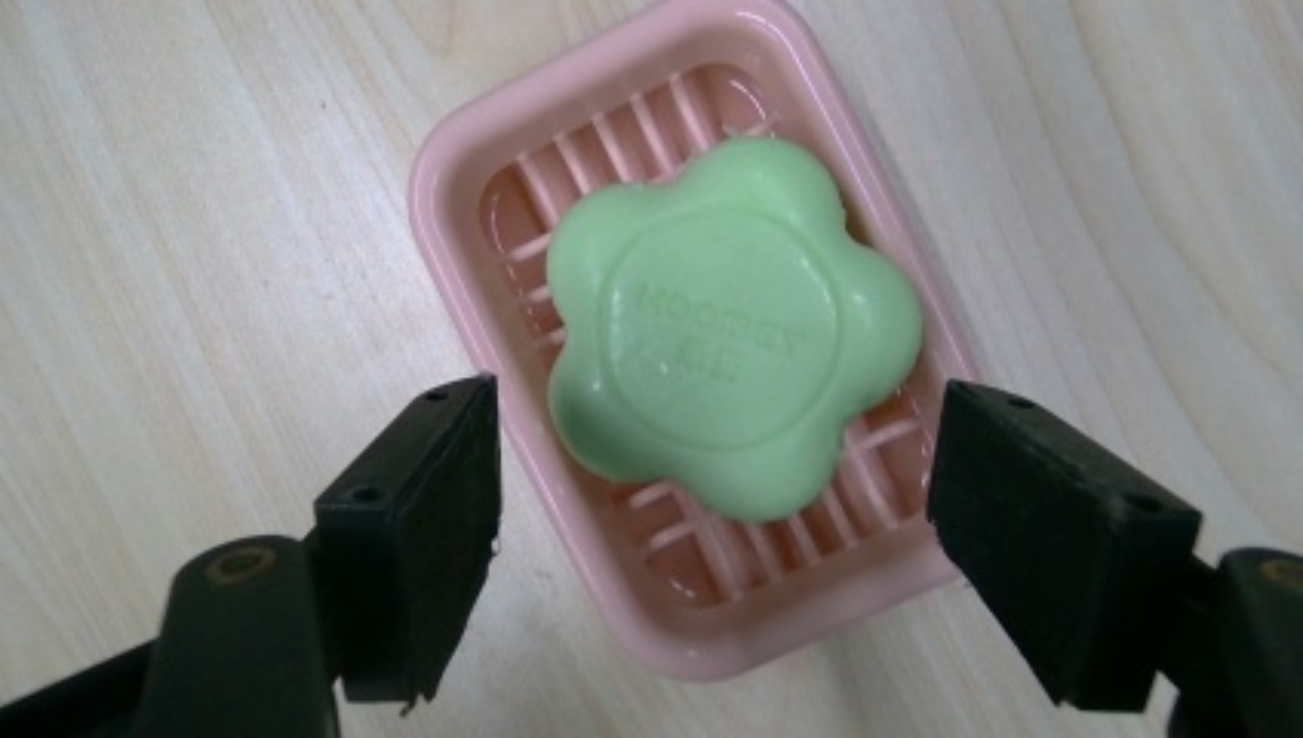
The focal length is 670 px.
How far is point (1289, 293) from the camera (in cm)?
14.8
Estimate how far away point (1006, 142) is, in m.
0.151
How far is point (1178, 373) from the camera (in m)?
0.151
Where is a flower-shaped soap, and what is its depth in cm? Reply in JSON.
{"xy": [745, 321], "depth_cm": 10.5}
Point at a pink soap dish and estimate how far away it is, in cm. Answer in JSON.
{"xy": [720, 591], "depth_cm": 13.9}
